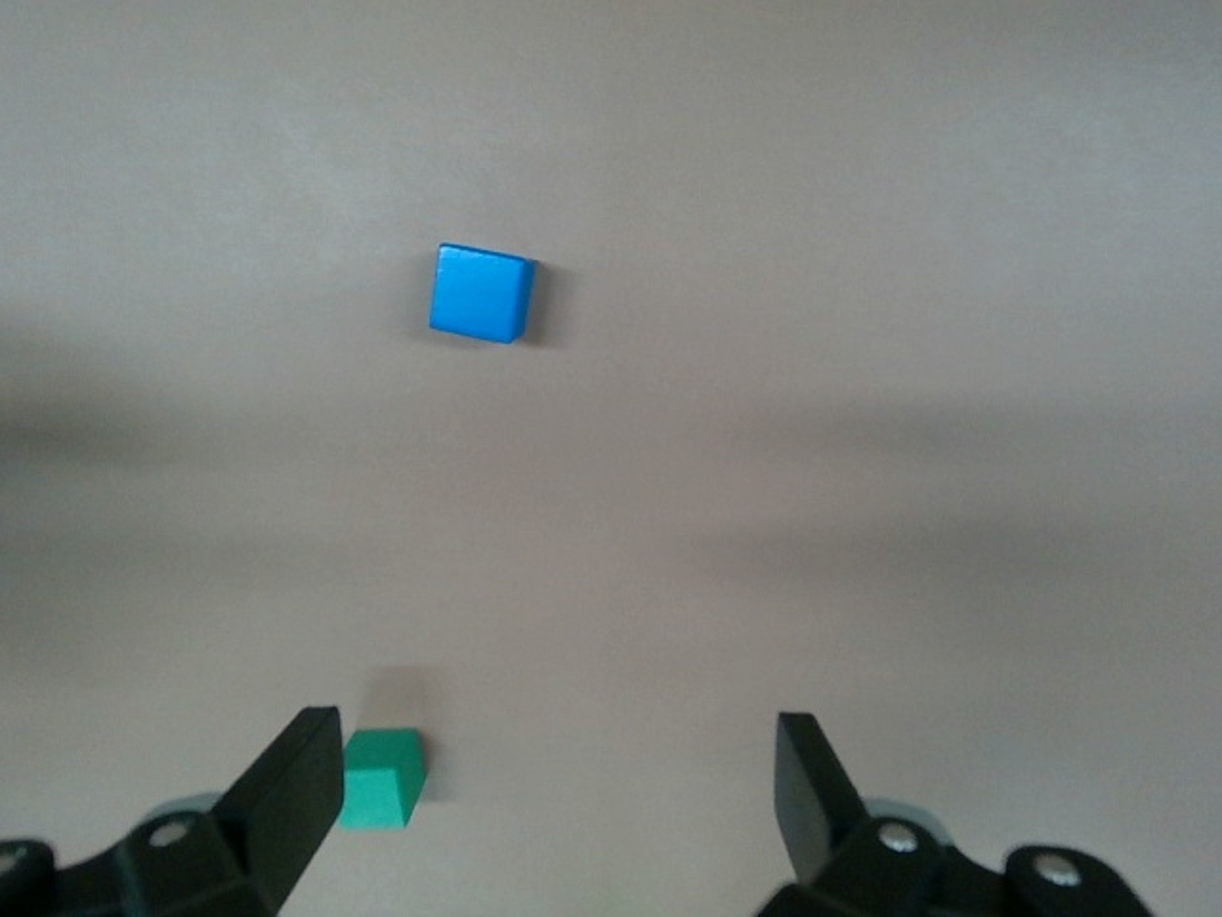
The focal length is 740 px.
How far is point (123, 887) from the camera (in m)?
0.097
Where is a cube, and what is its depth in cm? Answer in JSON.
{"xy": [384, 759], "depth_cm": 52.1}
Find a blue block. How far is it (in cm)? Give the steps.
Pixel: (482, 287)
Edges: (436, 286), (528, 301)
Span in the image = √((528 − 436)² + (301 − 286)²) = 93 px
True span ≈ 5.3 cm
Depth = focal length × true span / span in the image = 740 × 5.3 / 93 = 42.2 cm
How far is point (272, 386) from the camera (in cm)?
49.0
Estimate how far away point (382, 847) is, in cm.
58.2
